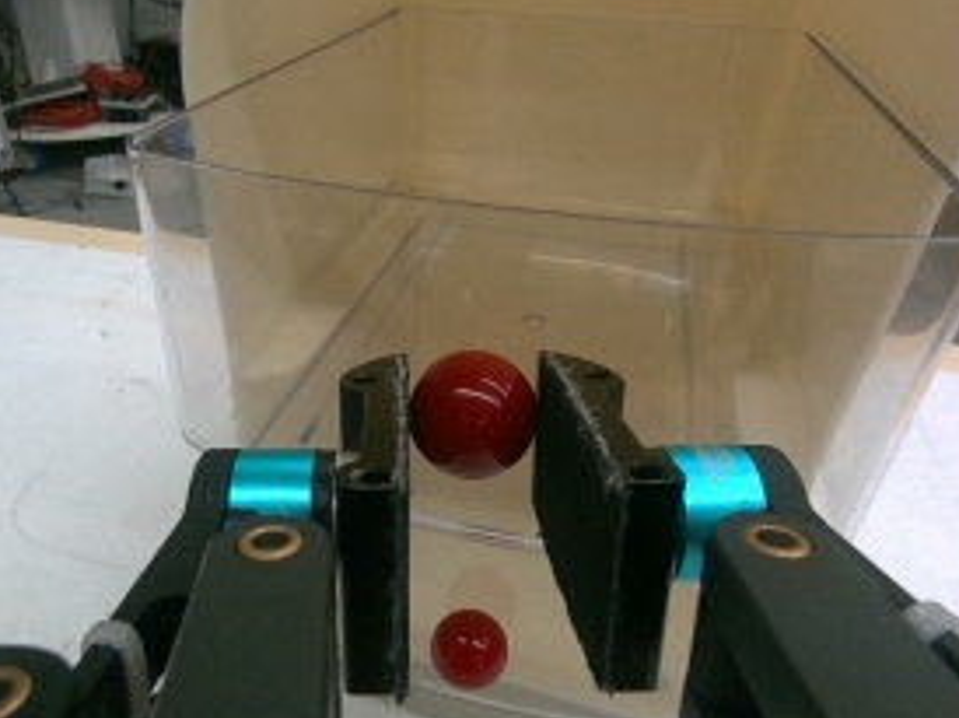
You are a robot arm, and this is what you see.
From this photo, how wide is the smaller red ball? 16 mm
